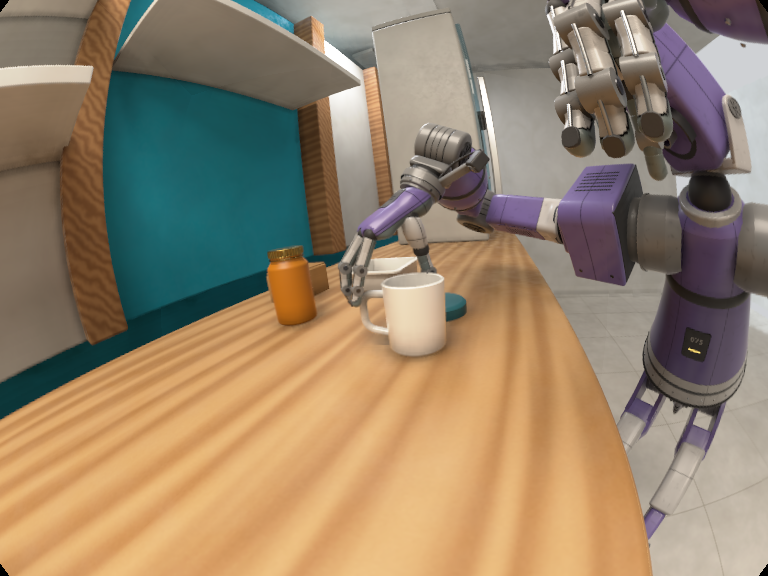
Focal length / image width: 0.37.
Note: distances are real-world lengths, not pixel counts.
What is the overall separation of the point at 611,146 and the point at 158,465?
0.36 metres

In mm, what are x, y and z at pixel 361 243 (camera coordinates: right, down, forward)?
(-28, -55, 346)

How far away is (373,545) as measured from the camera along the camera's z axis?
0.12m

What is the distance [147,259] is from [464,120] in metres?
1.60

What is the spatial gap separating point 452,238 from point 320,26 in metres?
1.90

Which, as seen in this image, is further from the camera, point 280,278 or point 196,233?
point 196,233

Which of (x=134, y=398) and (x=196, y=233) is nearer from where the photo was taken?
(x=134, y=398)

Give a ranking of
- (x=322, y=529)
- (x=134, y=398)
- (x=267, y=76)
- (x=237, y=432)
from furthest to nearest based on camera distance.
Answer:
(x=267, y=76)
(x=134, y=398)
(x=237, y=432)
(x=322, y=529)

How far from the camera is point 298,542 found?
119 millimetres

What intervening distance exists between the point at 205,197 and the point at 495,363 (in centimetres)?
130.7

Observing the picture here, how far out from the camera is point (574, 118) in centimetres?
7.8

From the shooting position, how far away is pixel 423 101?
4.338 ft

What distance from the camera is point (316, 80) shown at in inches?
48.00

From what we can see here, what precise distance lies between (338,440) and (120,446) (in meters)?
0.25

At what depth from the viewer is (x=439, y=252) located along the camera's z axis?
3.905 feet

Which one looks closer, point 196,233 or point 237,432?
point 237,432

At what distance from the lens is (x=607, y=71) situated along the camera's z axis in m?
0.05

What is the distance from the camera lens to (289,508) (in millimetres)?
145

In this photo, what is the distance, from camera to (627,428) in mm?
435

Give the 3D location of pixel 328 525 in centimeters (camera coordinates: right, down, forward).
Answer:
(-3.5, 14.9, 13.3)

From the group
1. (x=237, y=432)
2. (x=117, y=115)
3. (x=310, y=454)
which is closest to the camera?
(x=310, y=454)

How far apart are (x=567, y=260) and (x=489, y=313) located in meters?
3.42

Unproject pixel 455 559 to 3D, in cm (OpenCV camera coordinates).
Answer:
(3.9, 14.9, 10.2)
